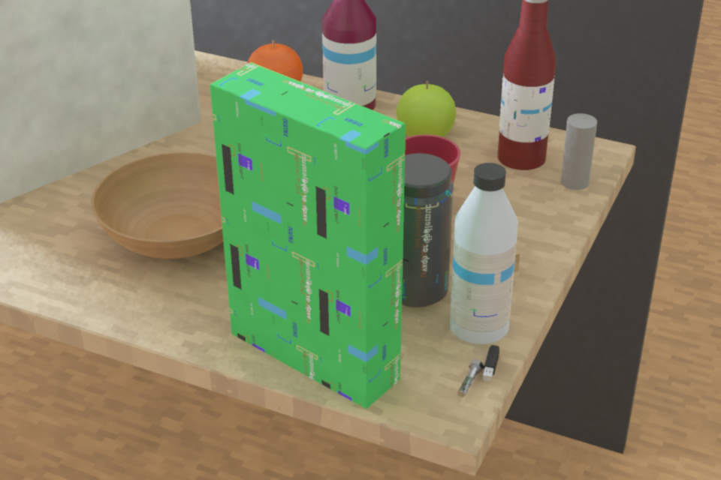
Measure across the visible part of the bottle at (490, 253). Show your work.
True size ≈ 5.9 cm
Edges: (453, 251), (515, 255)
Apparent size = √((515 - 453)² + (255 - 251)²) = 62 px
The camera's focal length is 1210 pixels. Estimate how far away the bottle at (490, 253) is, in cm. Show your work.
Depth = focal length × true size / apparent size = 1210 × 5.9 / 62 = 115.1 cm
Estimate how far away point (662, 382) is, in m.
2.38
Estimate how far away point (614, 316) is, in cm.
205.7
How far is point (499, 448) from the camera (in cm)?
223.5
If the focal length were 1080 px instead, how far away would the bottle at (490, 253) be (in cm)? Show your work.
Depth = focal length × true size / apparent size = 1080 × 5.9 / 62 = 102.8 cm
